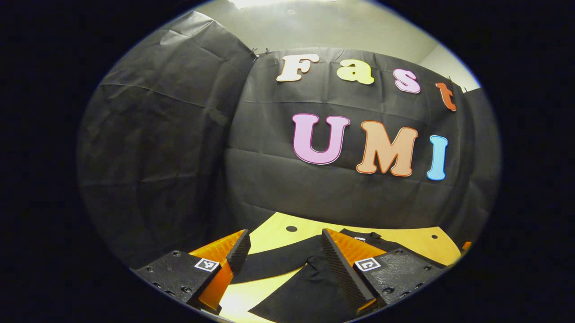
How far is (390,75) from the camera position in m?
0.557

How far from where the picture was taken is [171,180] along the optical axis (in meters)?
0.445

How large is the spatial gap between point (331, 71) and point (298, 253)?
1079 millimetres

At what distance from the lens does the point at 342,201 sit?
2.220 ft

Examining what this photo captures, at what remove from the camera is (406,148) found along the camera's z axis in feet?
1.825

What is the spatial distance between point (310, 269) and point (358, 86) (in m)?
0.997

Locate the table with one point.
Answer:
(404, 240)

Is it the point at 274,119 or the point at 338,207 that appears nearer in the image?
the point at 338,207

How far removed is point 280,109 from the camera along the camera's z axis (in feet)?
2.685

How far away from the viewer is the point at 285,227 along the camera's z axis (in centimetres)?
57.8

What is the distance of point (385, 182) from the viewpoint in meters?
0.603

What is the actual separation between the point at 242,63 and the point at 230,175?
3.194ft

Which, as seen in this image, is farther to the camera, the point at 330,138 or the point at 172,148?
the point at 330,138

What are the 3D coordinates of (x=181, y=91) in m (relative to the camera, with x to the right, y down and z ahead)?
(-0.489, -0.376, 0.436)

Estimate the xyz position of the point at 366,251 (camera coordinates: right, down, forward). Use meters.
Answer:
(0.061, 0.078, 0.078)

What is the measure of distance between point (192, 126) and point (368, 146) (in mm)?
873

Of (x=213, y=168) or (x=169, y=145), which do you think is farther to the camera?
(x=213, y=168)

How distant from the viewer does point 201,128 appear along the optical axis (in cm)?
61.1
